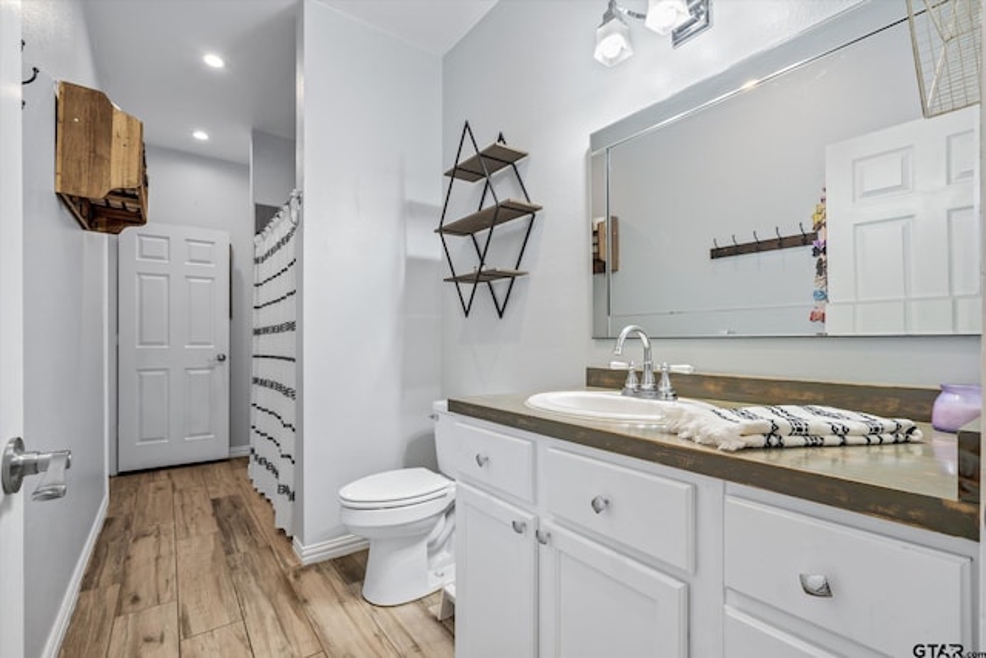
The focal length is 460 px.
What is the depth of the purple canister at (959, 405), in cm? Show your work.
Edge pixels: (932, 408), (981, 408)
Actual span ≈ 9.1 cm
Span in the image = 981 - 932 = 49 px
Depth = focal length * actual span / span in the image = 460 * 9.1 / 49 = 85.4 cm
